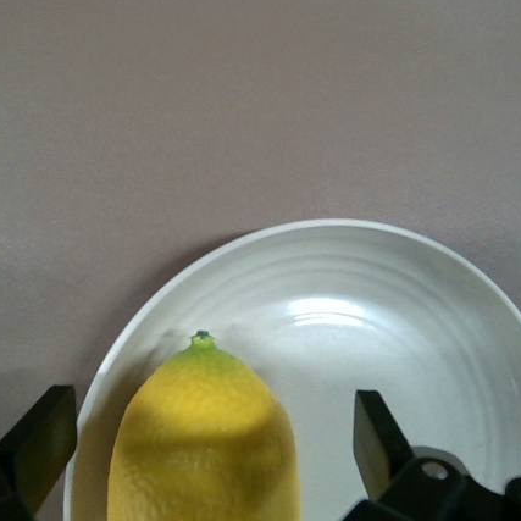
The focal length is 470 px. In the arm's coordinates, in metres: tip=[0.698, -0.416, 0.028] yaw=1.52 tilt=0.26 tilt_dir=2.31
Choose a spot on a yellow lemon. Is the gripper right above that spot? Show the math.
Yellow lemon: pixel (205, 447)
Going straight down, the gripper lands at: (215, 412)
Error right in the picture ≈ -0.006 m
Error up in the picture ≈ -0.001 m
Picture right, in the arm's axes = (cos(yaw), sin(yaw)) = (cos(1.52), sin(1.52)) = (0.051, 0.999)
Picture up, in the arm's axes = (-sin(yaw), cos(yaw)) = (-0.999, 0.051)
Move = error right * picture right + error up * picture up = -0.006 * (0.051, 0.999) + (-0.001) * (-0.999, 0.051) = (0.001, -0.006) m
Goal = tip + move = (0.698, -0.416) + (0.001, -0.006) = (0.699, -0.422) m
Distance to move = sqrt(0.001^2 + (-0.006)^2) = 0.006 m
Lined up (within 0.02 m)? 0.006 < 0.02, so yes
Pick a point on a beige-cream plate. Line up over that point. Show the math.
Beige-cream plate: pixel (414, 326)
Going straight down, the gripper lands at: (215, 412)
Error right in the picture ≈ 0.087 m
Error up in the picture ≈ 0.025 m
Picture right, in the arm's axes = (cos(yaw), sin(yaw)) = (cos(1.52), sin(1.52)) = (0.051, 0.999)
Picture up, in the arm's axes = (-sin(yaw), cos(yaw)) = (-0.999, 0.051)
Move = error right * picture right + error up * picture up = 0.087 * (0.051, 0.999) + 0.025 * (-0.999, 0.051) = (-0.021, 0.088) m
Goal = tip + move = (0.698, -0.416) + (-0.021, 0.088) = (0.677, -0.328) m
Distance to move = sqrt((-0.021)^2 + 0.088^2) = 0.090 m
Lined up before the move (within 0.02 m)? 0.090 >= 0.02, so no
